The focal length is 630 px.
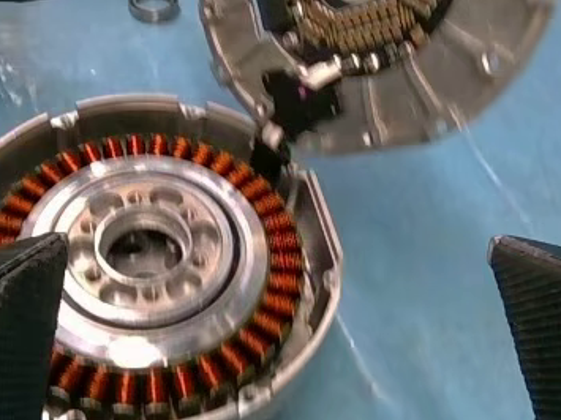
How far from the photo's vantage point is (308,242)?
15.8cm

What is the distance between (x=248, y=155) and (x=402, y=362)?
6.9cm

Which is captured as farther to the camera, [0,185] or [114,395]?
[0,185]

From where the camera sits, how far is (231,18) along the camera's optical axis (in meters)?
0.17

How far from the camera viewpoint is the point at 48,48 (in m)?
0.23

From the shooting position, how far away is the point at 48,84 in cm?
21.6

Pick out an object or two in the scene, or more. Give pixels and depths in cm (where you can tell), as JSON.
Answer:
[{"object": "small metal ring", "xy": [155, 5]}, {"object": "spoked rotor", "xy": [141, 275], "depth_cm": 14.6}]

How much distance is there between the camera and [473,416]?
16.7cm

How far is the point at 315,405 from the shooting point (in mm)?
161

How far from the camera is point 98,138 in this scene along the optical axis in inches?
6.65

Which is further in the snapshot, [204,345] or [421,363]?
[421,363]

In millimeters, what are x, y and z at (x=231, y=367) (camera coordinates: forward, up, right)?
(133, -34, -11)

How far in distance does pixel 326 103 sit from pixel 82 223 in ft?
0.22

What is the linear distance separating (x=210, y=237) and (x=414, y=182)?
90mm

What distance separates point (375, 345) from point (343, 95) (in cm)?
6.8

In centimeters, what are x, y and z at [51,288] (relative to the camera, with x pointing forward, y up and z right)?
(8.8, -1.2, -3.3)

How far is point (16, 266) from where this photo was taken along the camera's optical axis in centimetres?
8.0

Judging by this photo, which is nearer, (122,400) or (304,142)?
(122,400)
